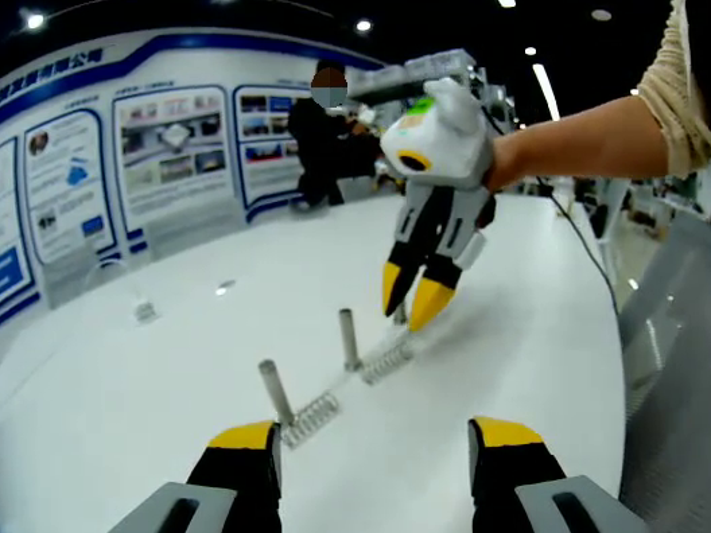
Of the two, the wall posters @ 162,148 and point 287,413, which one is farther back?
The wall posters @ 162,148.

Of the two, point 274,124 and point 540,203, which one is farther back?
Point 274,124.

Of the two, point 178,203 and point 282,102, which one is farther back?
Point 282,102.

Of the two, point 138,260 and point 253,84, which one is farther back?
Point 253,84.

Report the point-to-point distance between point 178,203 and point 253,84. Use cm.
~122 cm.

